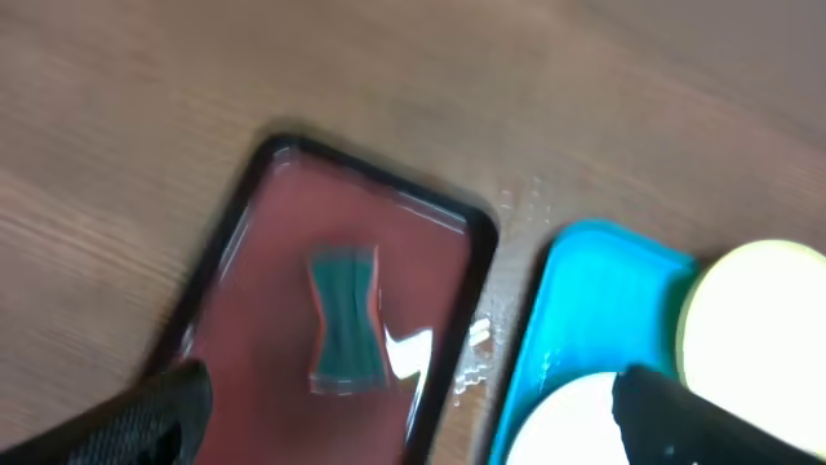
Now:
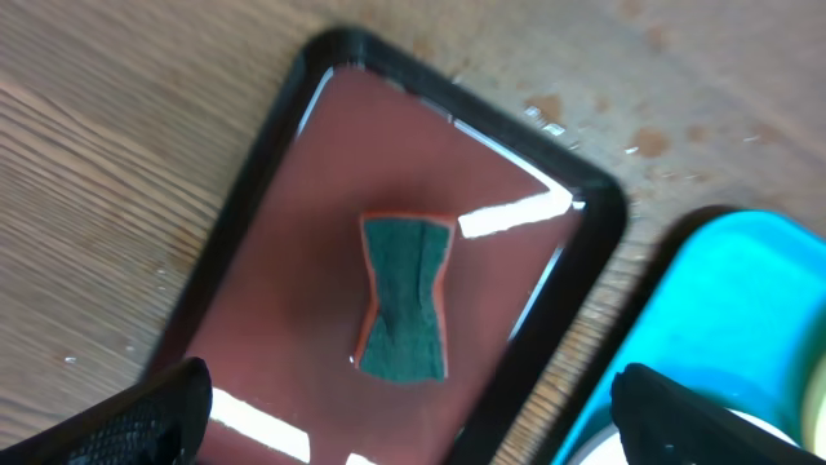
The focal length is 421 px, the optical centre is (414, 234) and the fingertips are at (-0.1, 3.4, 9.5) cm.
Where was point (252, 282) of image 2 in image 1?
[219, 324]
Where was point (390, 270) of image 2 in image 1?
[332, 291]
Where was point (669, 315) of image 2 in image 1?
[557, 306]
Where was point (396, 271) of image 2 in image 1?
[337, 292]
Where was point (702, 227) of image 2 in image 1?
[560, 235]
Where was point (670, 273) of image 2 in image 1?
[548, 274]
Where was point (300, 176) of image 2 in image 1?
[257, 238]
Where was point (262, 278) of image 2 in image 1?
[228, 320]
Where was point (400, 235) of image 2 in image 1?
[337, 262]
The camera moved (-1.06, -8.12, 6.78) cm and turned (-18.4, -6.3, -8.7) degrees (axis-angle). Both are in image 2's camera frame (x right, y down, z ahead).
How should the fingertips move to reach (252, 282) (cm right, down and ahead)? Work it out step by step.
In image 1: (219, 324)
Lens distortion: small
Without the rotation = (219, 324) rotated by (18.4, 6.3, 8.7) degrees = (273, 161)
Shift in y = 161 - 282 = -121 px
Pixels from centre = 161 - 234 = -73 px
Depth = (focal length * move down - pixels from centre * move ahead) / shift = (421 * (-8.12) - (-73) * 6.78) / (-121) = (-3418.52 - (-494.94)) / (-121) = -2923.58 / (-121) = 24.2 cm
Right of the camera = (x - centre x) * depth / focal length = (252 - 414) * 24.2 / 421 = -9.3 cm
Down from the camera = (y - centre y) * depth / focal length = (282 - 234) * 24.2 / 421 = 2.8 cm
Offset = (right, down, depth) - fingertips = (-9.3, 2.8, 24.2) - (-0.1, 3.4, 9.5) = (-9.2, -0.6, 14.7) cm
Between the fingers? no
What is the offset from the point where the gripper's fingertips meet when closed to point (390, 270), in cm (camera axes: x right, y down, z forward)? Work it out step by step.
In image 1: (332, 291)
Lens distortion: small
Without the rotation = (332, 291) rotated by (18.4, 6.3, 8.7) degrees = (381, 145)
Shift in y = 145 - 270 = -125 px
Pixels from centre = 145 - 234 = -89 px
Depth = (focal length * move down - pixels from centre * move ahead) / shift = (421 * (-8.12) - (-89) * 6.78) / (-125) = (-3418.52 - (-603.42)) / (-125) = -2815.1 / (-125) = 22.5 cm
Right of the camera = (x - centre x) * depth / focal length = (390 - 414) * 22.5 / 421 = -1.3 cm
Down from the camera = (y - centre y) * depth / focal length = (270 - 234) * 22.5 / 421 = 1.9 cm
Offset = (right, down, depth) - fingertips = (-1.3, 1.9, 22.5) - (-0.1, 3.4, 9.5) = (-1.2, -1.5, 13.0) cm
Between the fingers? no
